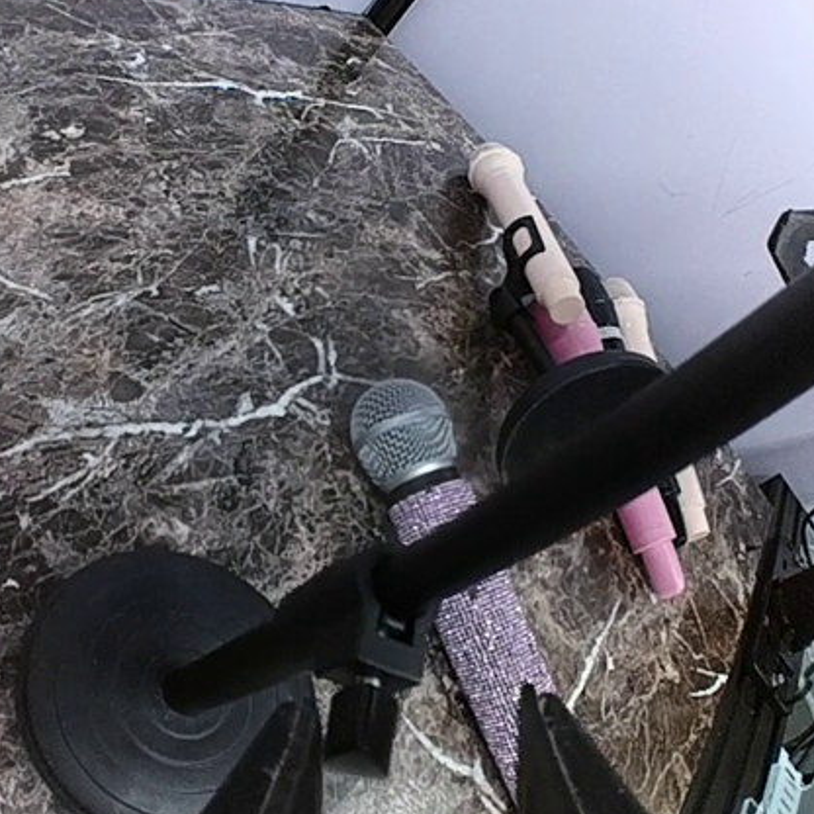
The side offset from the fingertips to the glittery handle works out to 3.1 centimetres right.
To be level with the pink microphone at (644,519), the gripper must still advance 27.9 centimetres.
To be level with the glittery handle, the gripper must still advance 14.2 centimetres.
Centering the tool tip on the pink microphone at (644,519) calls for a sideways translation of 15.4 centimetres right.
